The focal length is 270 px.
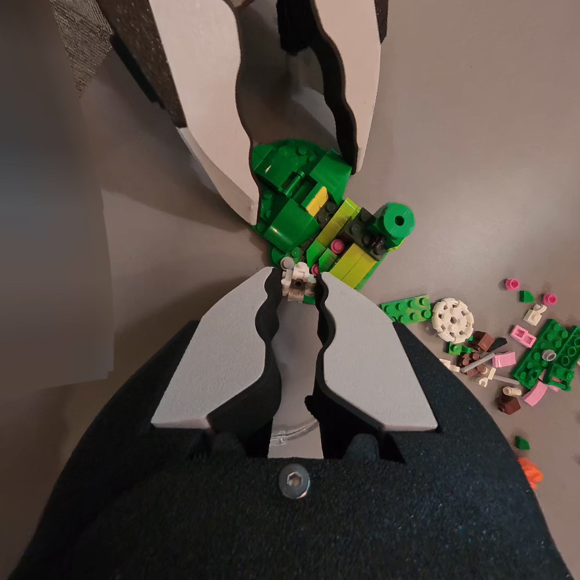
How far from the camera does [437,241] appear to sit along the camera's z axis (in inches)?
6.75

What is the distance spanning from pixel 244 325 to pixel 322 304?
0.031 meters

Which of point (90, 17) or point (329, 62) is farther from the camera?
point (90, 17)

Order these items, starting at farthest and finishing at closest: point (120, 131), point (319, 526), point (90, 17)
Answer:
point (90, 17) > point (120, 131) > point (319, 526)

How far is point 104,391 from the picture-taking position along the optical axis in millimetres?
150

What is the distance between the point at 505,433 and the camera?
0.581 feet

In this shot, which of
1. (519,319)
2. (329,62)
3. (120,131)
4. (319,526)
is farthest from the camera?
(519,319)

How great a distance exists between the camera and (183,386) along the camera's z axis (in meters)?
0.071

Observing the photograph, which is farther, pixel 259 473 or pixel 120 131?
pixel 120 131

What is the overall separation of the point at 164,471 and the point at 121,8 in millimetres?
123

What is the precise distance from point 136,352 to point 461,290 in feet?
0.665

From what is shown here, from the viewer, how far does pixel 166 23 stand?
0.286 feet

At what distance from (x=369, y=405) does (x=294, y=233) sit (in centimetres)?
10.3

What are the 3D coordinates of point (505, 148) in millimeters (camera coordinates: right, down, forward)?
(143, -93, 176)

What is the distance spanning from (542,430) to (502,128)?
0.208m

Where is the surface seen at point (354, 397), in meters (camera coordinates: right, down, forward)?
(0.017, 0.028, 0.067)

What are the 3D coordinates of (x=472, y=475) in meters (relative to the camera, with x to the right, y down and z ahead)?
(0.037, 0.037, 0.052)

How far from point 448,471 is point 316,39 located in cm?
15.5

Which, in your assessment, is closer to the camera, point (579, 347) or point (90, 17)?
point (579, 347)

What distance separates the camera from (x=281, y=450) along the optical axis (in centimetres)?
16.1

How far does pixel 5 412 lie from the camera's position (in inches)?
5.71

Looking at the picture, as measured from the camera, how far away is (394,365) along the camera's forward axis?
2.99 inches

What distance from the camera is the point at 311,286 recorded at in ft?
0.430
